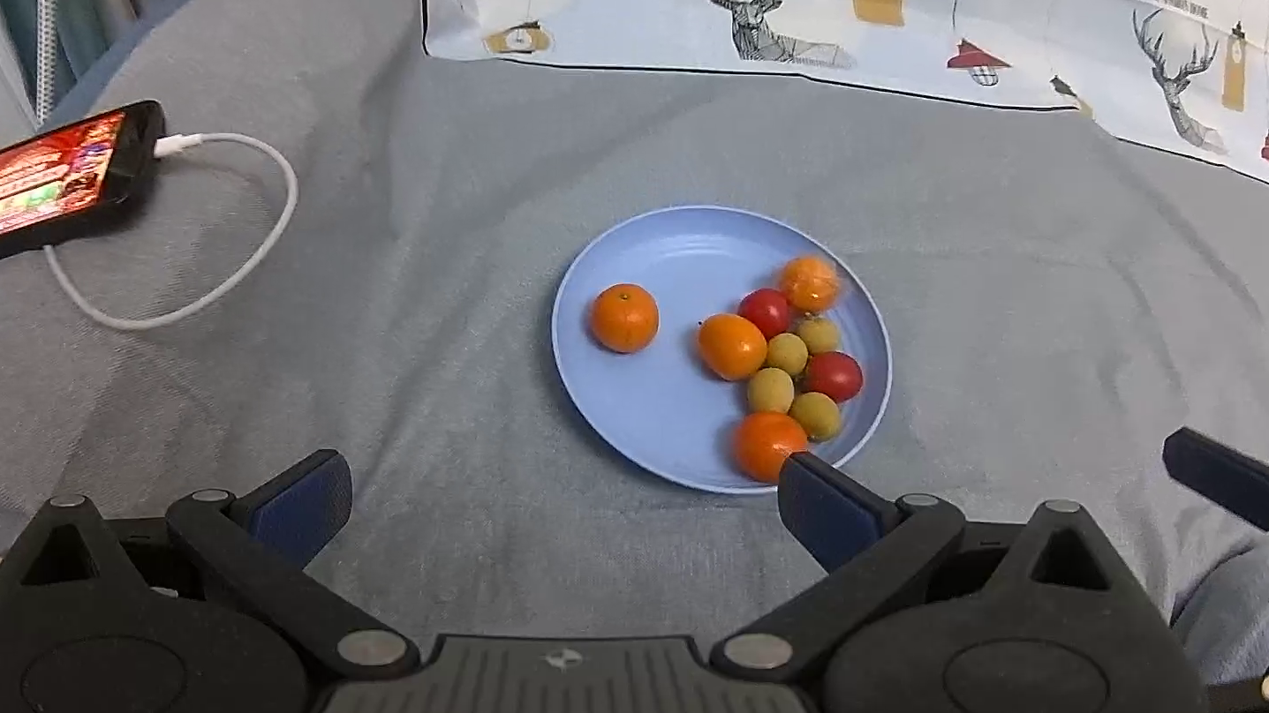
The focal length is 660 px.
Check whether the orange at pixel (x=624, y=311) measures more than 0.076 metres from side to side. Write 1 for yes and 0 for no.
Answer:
0
